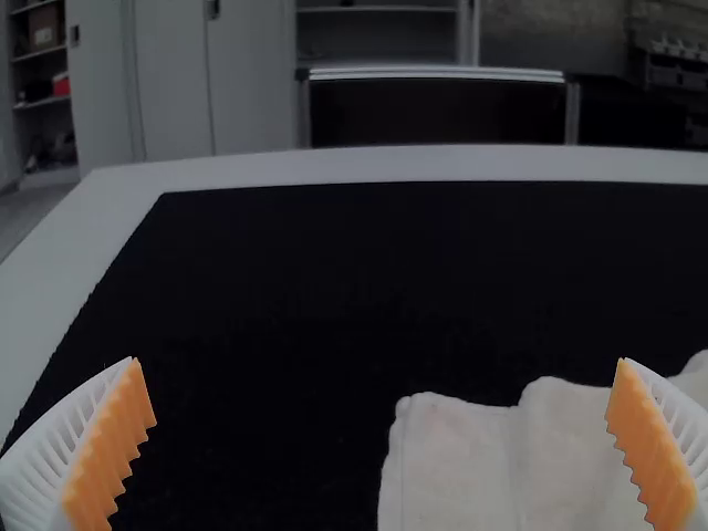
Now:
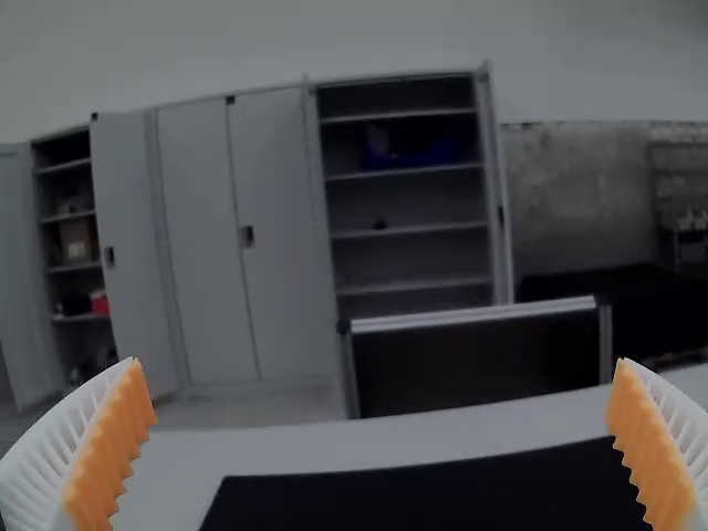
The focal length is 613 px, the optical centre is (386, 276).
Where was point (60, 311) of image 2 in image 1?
[22, 99]
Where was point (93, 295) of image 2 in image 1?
[55, 78]
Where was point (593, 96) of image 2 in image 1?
out of view
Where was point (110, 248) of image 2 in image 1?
[75, 26]
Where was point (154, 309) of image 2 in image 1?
[114, 84]
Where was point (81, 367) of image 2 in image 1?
[38, 155]
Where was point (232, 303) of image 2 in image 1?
[193, 75]
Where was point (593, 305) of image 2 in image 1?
[561, 81]
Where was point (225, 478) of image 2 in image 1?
[162, 194]
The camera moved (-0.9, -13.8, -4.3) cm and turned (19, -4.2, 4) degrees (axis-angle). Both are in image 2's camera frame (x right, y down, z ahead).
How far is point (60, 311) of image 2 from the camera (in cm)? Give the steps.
Match in image 1: (22, 99)
Lens distortion: too large to triangulate
Depth by eye ≈ 362.3 cm
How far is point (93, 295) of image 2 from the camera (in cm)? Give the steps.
Match in image 1: (55, 78)
Lens distortion: too large to triangulate
Depth by eye ≈ 357.0 cm
